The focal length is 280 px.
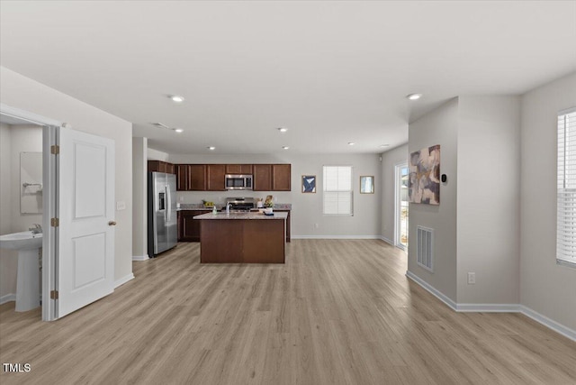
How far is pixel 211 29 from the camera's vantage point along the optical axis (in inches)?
75.5

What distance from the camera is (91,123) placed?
3.66 m

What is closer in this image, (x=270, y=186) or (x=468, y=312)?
(x=468, y=312)

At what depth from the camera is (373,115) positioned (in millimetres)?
4090

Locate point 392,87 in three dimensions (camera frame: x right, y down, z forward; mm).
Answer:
(1134, -1129, 2982)

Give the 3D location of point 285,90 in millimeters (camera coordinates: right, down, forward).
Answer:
(-25, -1131, 3064)

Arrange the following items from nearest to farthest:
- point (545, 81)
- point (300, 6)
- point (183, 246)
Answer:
point (300, 6) < point (545, 81) < point (183, 246)

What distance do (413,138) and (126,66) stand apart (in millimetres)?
3969

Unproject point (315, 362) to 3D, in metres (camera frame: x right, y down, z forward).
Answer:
(0.23, 1.39, 2.27)

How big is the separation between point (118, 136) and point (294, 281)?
138 inches

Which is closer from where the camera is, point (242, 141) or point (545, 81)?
point (545, 81)

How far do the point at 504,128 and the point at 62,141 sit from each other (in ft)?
16.6

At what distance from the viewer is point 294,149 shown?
725 cm

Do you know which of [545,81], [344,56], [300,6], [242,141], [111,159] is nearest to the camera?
[300,6]

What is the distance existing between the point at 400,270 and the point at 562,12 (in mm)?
4126

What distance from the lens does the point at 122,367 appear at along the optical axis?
2.20m

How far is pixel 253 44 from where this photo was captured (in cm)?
211

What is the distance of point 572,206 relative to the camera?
2633mm

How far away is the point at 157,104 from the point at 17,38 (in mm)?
1529

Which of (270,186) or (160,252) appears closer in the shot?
(160,252)

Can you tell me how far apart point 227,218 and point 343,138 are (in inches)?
114

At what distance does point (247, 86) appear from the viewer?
2932mm

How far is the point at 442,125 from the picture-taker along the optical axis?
140 inches
